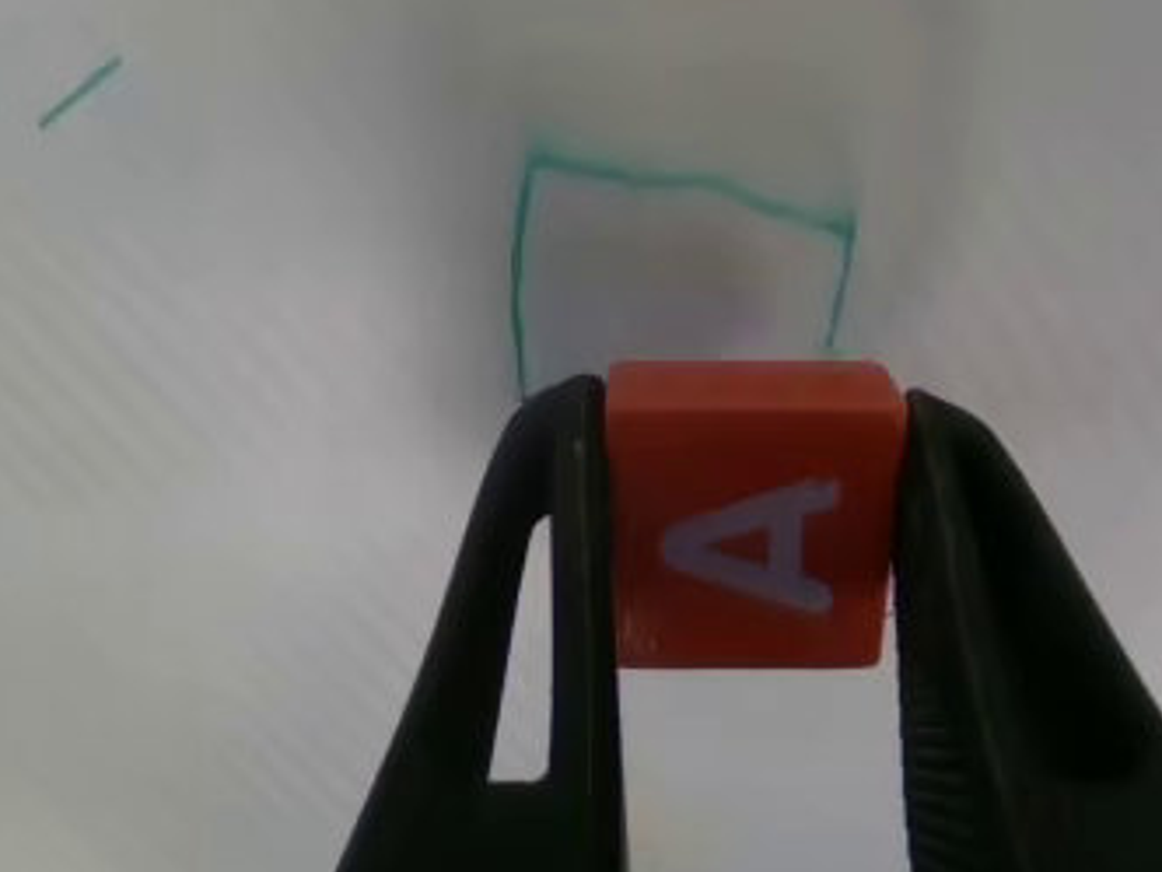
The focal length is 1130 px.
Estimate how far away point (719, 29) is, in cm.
12.8
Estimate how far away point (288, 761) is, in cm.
17.0
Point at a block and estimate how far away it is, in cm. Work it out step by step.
Position in the image: (754, 443)
Endpoints: (756, 362), (756, 667)
Size in the image = 667 - 362 = 305 px
Actual size ~ 3.2 cm
Depth = focal length * actual size / size in the image = 1130 * 3.2 / 305 = 11.9 cm
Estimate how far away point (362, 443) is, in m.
0.149
